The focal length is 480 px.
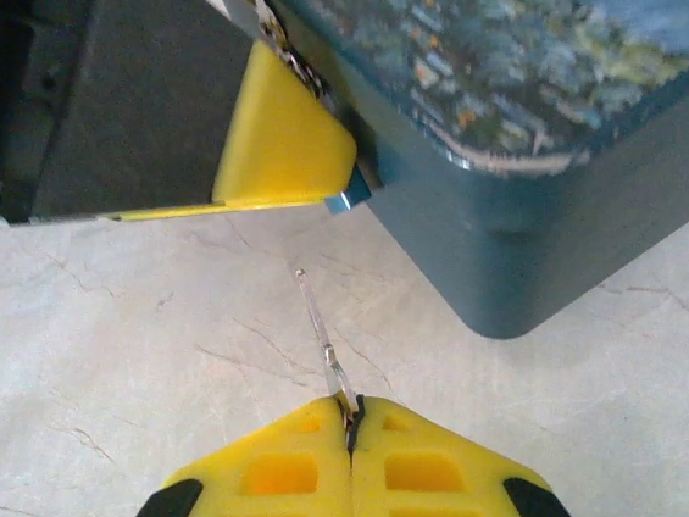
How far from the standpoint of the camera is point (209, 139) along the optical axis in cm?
9.7

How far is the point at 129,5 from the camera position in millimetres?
89

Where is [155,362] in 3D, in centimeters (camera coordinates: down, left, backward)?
(4.8, 8.7, -22.1)

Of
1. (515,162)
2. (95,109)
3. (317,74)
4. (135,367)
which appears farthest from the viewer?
(135,367)

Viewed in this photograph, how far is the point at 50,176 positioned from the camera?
0.296ft

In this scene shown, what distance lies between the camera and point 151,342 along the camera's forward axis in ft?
0.742

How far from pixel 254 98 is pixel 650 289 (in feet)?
0.424

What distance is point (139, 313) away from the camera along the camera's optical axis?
0.236m

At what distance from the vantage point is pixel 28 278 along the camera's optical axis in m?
0.286

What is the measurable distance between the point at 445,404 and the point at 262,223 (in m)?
0.114

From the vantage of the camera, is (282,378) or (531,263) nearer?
(531,263)

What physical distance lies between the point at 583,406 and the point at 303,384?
0.319ft

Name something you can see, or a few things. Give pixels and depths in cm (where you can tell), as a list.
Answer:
- counter (105, 318): 24.5 cm
- dark-blue painted tin (507, 111)

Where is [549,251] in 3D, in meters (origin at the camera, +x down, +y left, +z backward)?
(-0.001, -0.039, -0.090)

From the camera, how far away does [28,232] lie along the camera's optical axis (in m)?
0.302

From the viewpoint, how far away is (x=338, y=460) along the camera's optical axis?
0.069 meters

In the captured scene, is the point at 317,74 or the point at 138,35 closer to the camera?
the point at 138,35

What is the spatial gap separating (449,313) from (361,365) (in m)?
0.038
